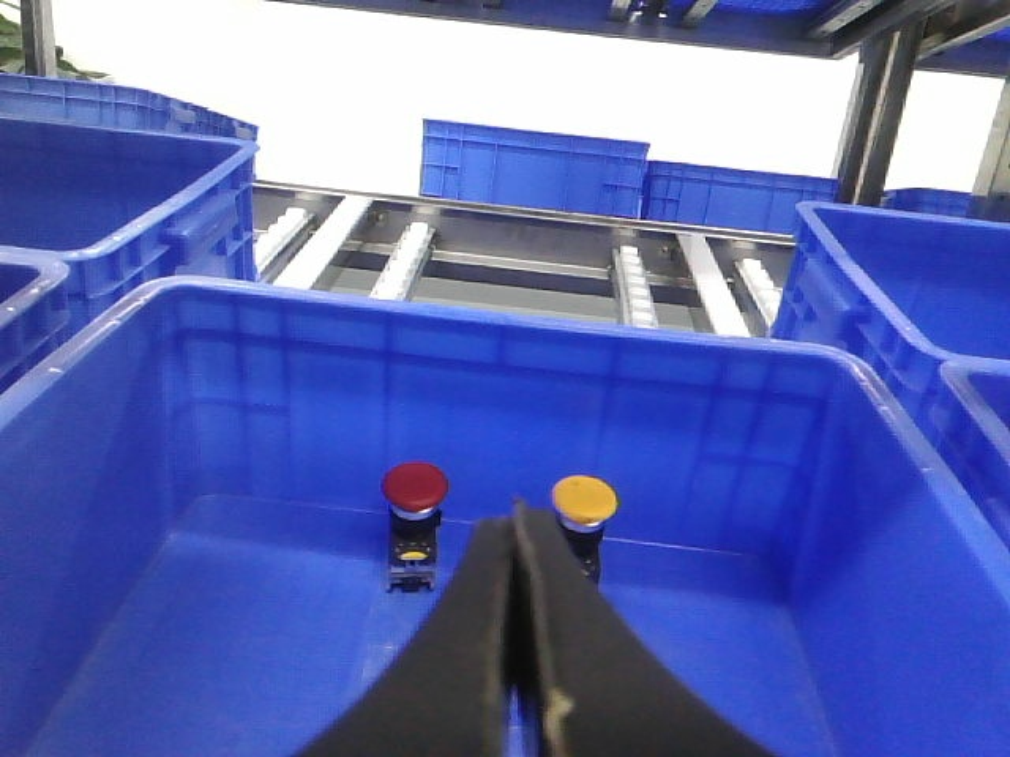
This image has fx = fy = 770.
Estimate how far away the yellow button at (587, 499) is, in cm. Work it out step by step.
Actual span ≈ 3.6 cm
Edges: (553, 499), (616, 499)
Apparent span = 616 − 553 = 63 px
Distance = focal length × actual span / apparent span = 770 × 3.6 / 63 = 44.0 cm
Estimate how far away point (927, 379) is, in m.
0.457
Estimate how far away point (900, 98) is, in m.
1.358
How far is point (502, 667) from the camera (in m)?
0.078
